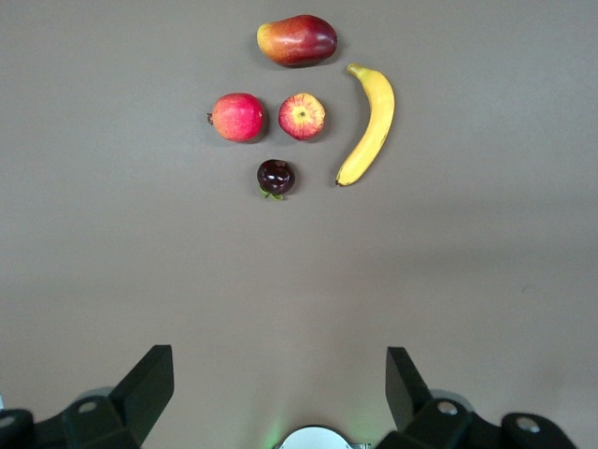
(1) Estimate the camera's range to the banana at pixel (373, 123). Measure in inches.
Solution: 22.1
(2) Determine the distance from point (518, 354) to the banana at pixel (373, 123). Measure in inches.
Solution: 19.2
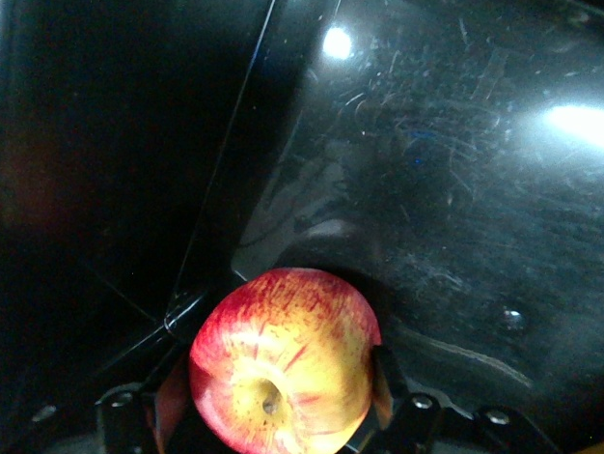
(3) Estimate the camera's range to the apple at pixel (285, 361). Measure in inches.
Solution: 4.8
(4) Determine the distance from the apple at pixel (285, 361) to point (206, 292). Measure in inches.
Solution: 3.8
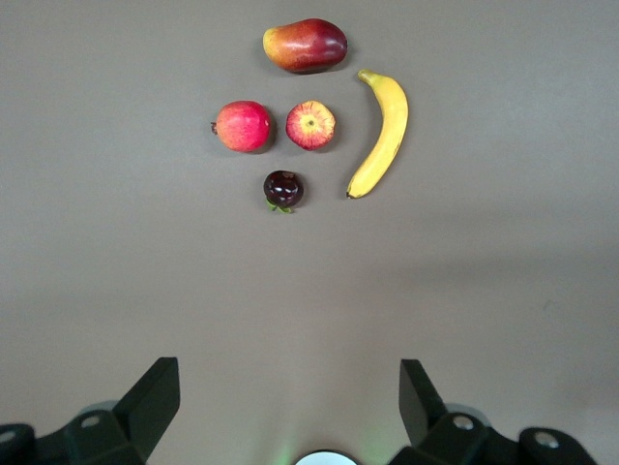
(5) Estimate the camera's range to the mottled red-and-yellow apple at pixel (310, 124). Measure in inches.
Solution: 20.9
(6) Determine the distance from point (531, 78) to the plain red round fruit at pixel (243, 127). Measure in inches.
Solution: 17.1
